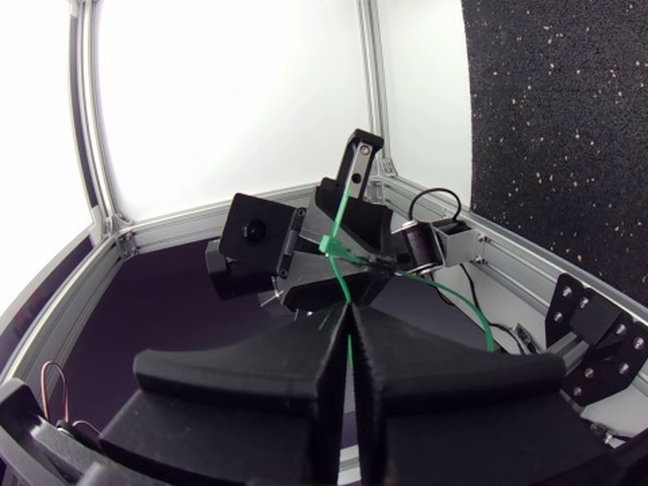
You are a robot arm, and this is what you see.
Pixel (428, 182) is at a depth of 62.9cm.
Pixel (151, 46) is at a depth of 55.7cm.
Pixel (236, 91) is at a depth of 66.3cm.
